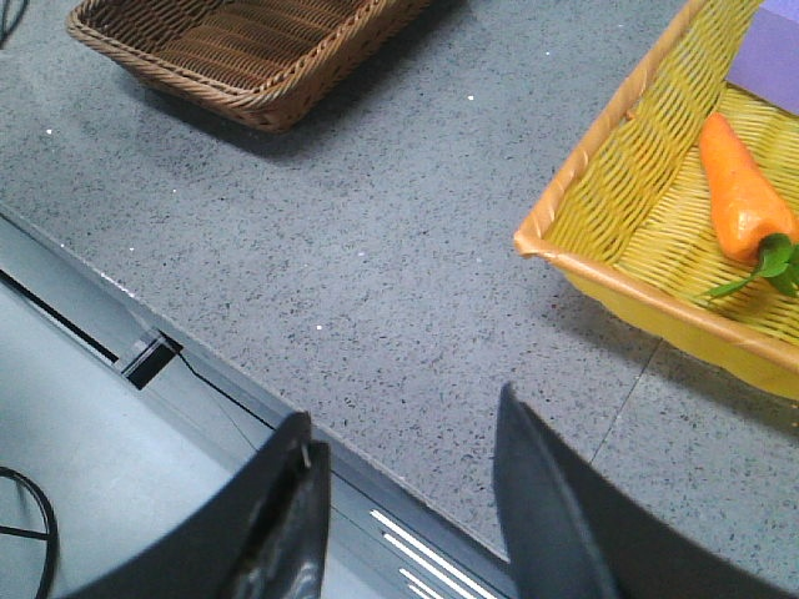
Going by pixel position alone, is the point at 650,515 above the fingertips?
No.

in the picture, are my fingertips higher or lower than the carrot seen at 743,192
Lower.

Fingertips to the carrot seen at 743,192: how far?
0.314 metres.

